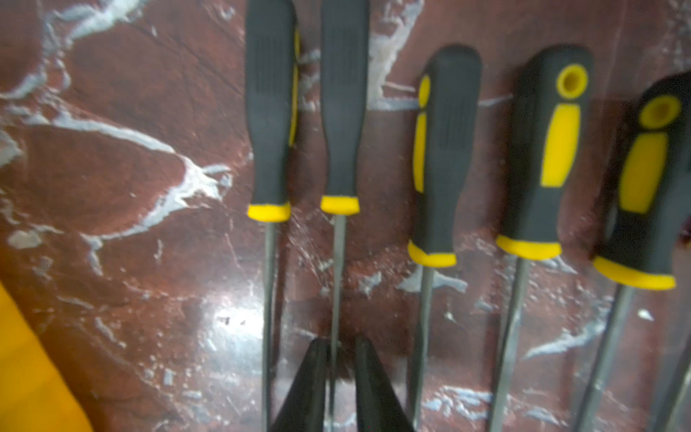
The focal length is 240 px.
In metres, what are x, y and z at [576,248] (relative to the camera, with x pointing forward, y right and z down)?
(0.091, 0.089, 0.013)

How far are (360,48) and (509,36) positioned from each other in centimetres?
5.4

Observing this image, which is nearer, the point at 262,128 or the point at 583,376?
the point at 262,128

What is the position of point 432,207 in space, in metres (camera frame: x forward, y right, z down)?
(0.075, 0.029, -0.001)

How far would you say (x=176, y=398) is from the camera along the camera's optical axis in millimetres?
103

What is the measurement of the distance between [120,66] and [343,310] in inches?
4.54

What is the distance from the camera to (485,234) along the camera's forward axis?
0.091 meters

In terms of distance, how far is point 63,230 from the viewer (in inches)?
3.68

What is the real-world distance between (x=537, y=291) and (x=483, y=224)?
33mm

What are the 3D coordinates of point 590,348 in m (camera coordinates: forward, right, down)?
(0.097, 0.100, 0.050)

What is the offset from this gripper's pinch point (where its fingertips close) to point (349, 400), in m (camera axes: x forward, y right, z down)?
(0.006, 0.004, 0.023)

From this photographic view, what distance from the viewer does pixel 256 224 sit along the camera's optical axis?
9.2 cm

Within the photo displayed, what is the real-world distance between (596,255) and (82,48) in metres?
0.198

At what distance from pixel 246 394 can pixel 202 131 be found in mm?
100

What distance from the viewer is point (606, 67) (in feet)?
0.271

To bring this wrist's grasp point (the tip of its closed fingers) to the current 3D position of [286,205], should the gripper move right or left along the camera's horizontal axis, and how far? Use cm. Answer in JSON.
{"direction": "left", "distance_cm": 1.8}

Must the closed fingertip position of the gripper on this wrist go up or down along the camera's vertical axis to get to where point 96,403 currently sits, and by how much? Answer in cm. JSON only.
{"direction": "down", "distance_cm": 2.6}

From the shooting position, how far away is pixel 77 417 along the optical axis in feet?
0.315

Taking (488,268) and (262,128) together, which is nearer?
(262,128)

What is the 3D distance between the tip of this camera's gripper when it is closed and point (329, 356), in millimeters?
6

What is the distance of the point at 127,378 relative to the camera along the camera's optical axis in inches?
4.00

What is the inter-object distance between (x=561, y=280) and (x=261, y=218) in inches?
4.46

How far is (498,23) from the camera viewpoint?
81 mm

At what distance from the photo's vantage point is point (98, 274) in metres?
0.096
